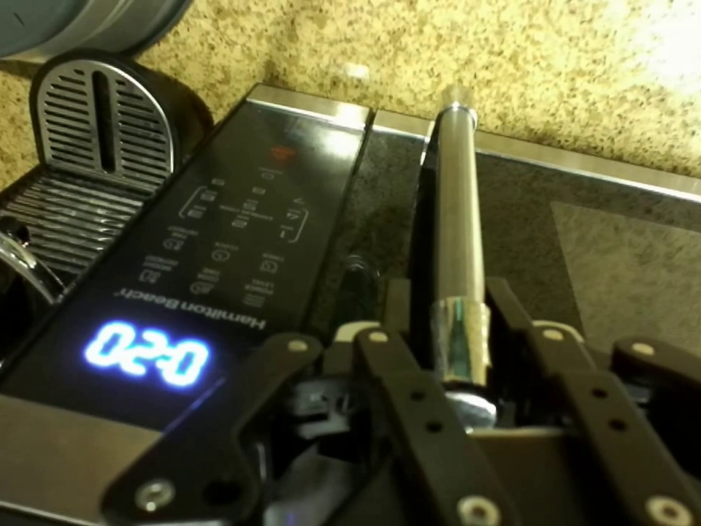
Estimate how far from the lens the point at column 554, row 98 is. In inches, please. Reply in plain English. Estimated at 13.1 in.
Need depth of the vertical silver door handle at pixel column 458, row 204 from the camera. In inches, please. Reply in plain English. Looks like 7.6 in.
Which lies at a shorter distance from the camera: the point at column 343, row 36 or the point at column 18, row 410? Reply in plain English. The point at column 18, row 410 is closer to the camera.
